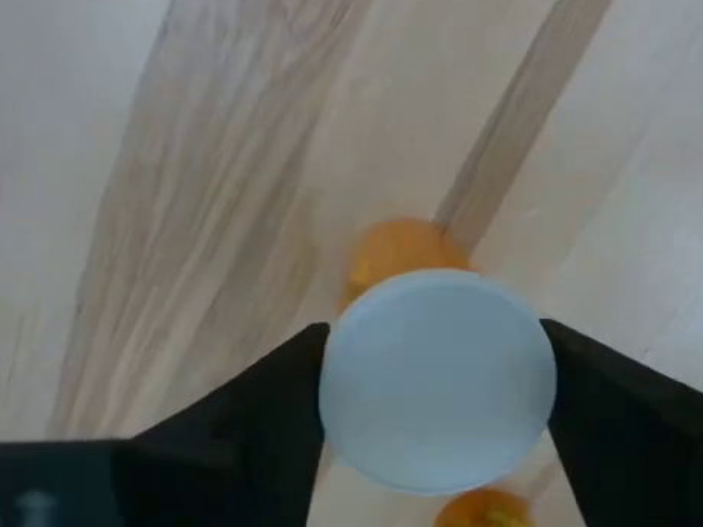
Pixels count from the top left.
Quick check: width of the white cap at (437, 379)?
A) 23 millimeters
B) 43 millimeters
B)
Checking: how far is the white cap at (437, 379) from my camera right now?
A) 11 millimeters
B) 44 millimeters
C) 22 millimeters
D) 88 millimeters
D)
